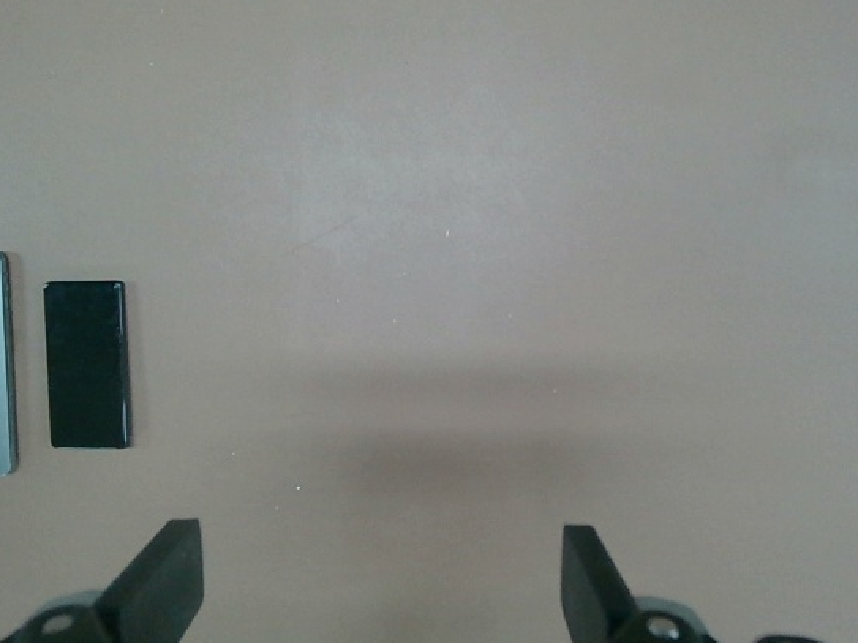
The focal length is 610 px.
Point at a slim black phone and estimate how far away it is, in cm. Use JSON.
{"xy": [86, 312], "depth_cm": 56.0}
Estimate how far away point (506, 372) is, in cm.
56.6
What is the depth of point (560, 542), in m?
0.577
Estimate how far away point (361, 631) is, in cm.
58.6
